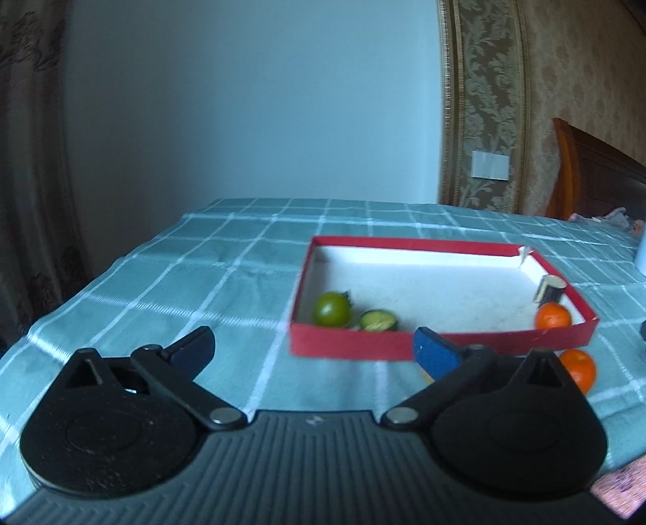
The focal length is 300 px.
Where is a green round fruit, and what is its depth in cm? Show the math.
Position in the image: (333, 310)
Opposite edges: (314, 309), (351, 309)
Span in pixels = 351 - 314 = 37 px
Real span: about 3.1 cm
Depth = focal length * real span / span in pixels = 300 * 3.1 / 37 = 25.1 cm
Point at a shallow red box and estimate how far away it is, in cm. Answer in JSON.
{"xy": [472, 292], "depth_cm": 31.3}
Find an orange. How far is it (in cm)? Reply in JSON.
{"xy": [550, 316], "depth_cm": 21.3}
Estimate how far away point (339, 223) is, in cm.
54.9
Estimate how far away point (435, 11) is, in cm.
64.5
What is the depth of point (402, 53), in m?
0.74
